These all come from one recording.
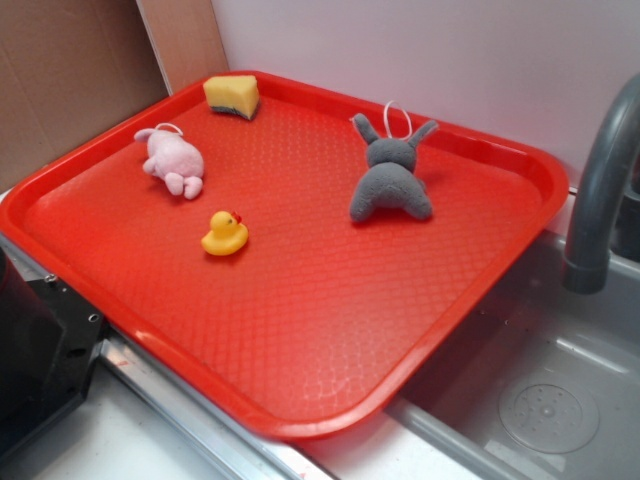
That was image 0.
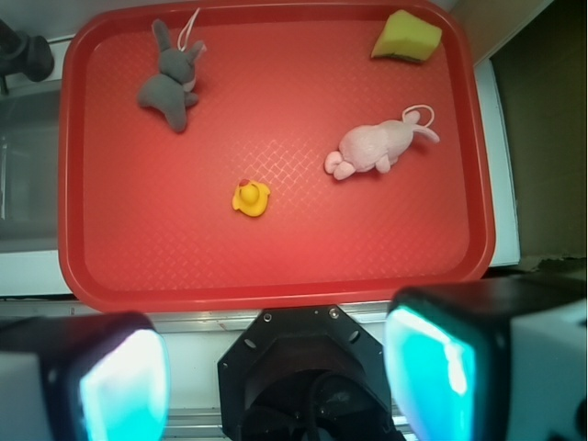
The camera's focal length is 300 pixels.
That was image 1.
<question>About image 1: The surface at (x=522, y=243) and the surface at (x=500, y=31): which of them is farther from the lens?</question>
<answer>The surface at (x=522, y=243).</answer>
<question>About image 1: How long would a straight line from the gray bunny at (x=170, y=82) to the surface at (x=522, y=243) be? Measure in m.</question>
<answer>0.389 m.</answer>
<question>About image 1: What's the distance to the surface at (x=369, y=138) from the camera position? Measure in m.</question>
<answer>0.258 m.</answer>
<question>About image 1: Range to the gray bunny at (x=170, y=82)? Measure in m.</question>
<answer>0.260 m.</answer>
